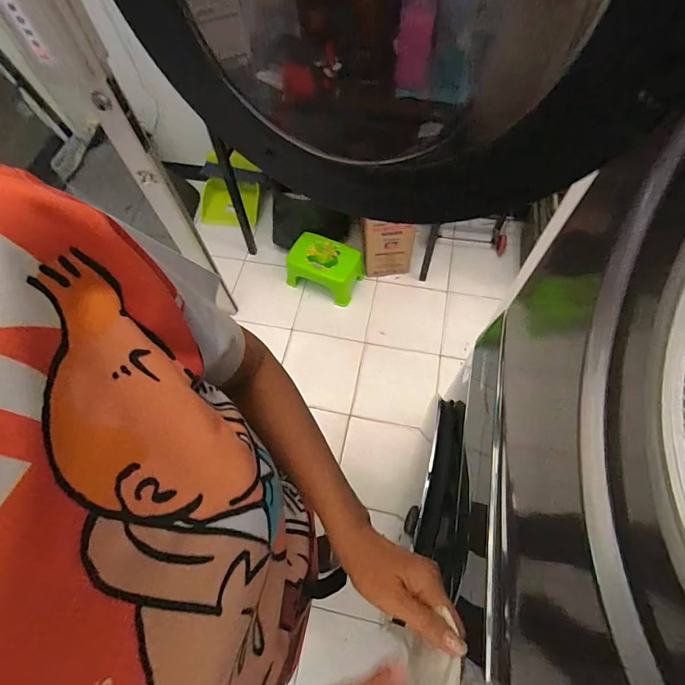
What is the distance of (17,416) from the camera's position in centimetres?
16.9

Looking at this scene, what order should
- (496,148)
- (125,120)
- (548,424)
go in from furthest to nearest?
1. (548,424)
2. (125,120)
3. (496,148)

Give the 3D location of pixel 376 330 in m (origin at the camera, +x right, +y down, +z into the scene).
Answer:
(0.138, -0.050, 1.596)

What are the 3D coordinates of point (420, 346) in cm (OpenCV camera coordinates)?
(30.8, 1.7, 155.5)

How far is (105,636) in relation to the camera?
190mm

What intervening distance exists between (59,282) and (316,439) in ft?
0.94

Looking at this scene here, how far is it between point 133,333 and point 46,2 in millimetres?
851

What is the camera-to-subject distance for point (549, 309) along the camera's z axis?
1.41 metres

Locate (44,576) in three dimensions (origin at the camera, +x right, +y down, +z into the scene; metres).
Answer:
(-0.127, 0.100, 0.168)

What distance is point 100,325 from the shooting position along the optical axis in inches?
8.47

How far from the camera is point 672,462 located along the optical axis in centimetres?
26.9

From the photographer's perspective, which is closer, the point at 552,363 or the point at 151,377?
the point at 151,377

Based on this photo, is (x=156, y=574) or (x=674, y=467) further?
(x=674, y=467)

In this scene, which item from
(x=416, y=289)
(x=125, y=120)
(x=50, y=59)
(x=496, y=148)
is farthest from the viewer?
(x=416, y=289)

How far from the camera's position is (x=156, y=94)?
5.379 feet

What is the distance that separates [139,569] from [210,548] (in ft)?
0.14

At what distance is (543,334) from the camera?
145.8 cm

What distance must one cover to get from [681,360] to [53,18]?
105.6 centimetres

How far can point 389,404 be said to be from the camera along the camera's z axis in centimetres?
148.8

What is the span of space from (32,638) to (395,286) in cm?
160.6

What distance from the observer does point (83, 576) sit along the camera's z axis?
0.595 feet

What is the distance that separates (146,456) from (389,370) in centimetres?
135.9

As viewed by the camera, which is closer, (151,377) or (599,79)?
(151,377)
